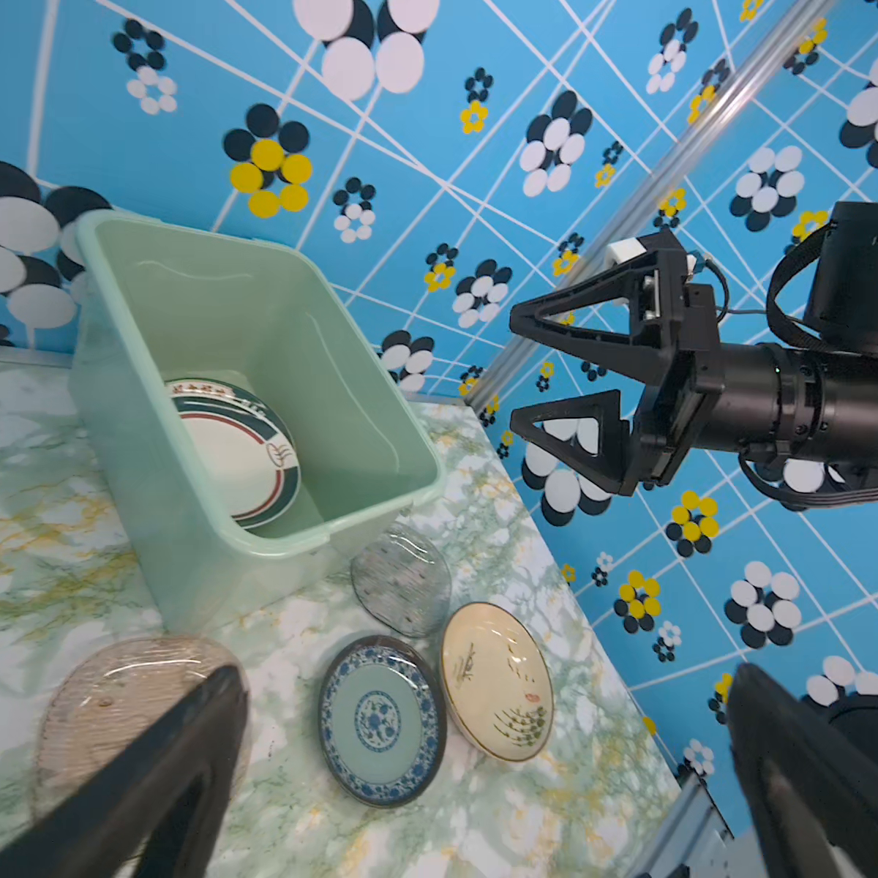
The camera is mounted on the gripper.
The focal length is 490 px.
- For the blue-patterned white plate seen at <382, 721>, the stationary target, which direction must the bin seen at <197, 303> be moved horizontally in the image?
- right
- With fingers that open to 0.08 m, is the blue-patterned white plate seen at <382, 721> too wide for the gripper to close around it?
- yes
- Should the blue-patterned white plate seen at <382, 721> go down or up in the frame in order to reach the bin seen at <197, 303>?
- up
